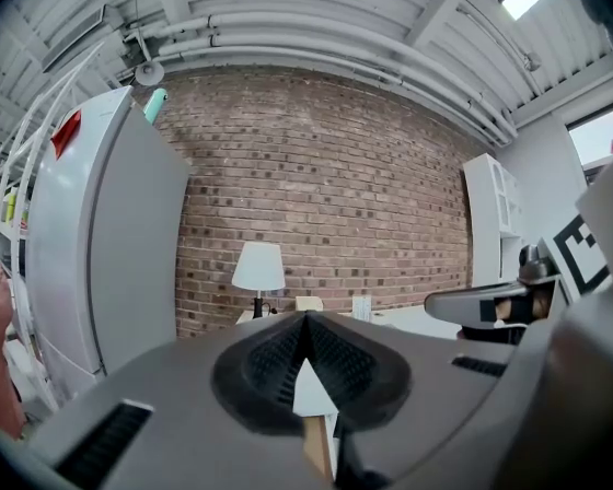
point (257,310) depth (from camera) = 0.63 m
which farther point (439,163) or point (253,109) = point (439,163)
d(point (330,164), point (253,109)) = 0.64 m
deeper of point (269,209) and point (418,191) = point (418,191)
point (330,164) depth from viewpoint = 0.92 m
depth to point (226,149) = 0.82 m
